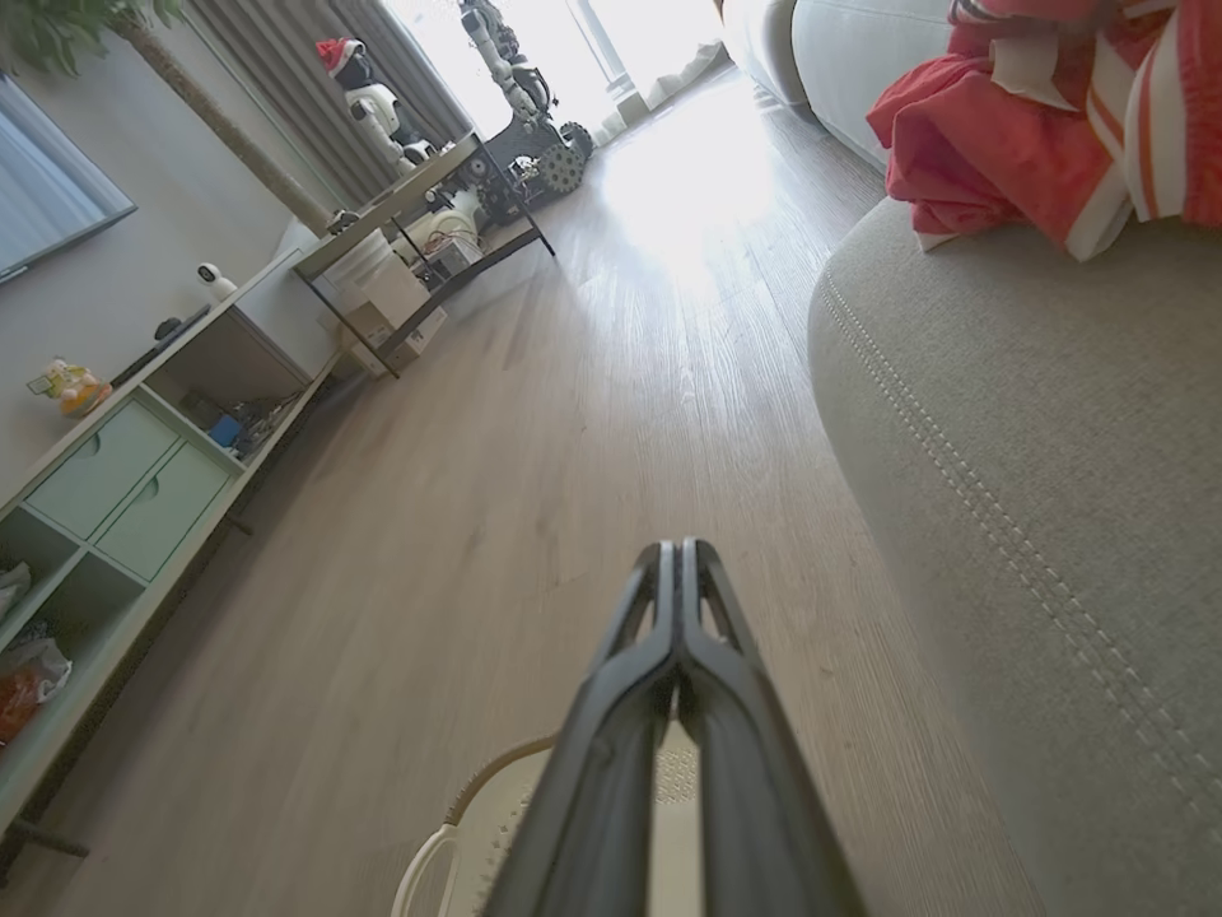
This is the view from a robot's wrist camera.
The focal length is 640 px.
The depth of the seat is 0.18 metres.
Measured from the camera, the shelf rack is 2.76 metres away.
Judging by eye, the low pale-green cabinet is 1.38 metres from the camera.
Lengthwise, the low pale-green cabinet comes in at around 0.35 metres.
